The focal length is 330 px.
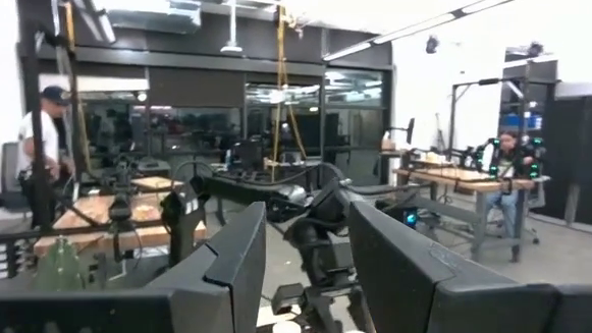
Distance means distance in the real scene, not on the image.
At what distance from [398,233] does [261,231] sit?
0.035 meters

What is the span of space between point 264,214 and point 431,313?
0.054 metres

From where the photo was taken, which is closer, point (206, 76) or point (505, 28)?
point (206, 76)

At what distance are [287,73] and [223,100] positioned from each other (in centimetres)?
86.8

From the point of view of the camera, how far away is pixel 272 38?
3687 mm

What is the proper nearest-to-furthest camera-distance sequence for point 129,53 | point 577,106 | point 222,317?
point 222,317, point 129,53, point 577,106

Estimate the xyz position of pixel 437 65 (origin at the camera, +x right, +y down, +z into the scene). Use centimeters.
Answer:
(172.9, -123.3, 409.1)

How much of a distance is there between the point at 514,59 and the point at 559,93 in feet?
1.939

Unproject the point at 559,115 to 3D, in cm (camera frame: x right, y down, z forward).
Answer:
(293.6, -56.7, 375.7)

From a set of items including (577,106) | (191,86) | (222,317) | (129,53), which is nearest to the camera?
(222,317)

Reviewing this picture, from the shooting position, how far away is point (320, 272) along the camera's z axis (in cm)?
44.4

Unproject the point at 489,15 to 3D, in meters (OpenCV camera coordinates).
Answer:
(2.197, -1.712, 3.798)

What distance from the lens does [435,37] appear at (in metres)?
4.155

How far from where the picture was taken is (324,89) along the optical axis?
13.255ft

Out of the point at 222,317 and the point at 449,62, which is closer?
the point at 222,317

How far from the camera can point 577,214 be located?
12.388 ft

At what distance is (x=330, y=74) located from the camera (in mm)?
4123

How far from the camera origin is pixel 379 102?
446.3 cm

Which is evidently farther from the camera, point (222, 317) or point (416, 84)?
point (416, 84)

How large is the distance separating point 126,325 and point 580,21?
4.646 m

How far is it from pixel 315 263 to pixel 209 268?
0.404 m

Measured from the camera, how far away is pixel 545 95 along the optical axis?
371.7cm

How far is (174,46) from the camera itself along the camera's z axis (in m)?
3.092
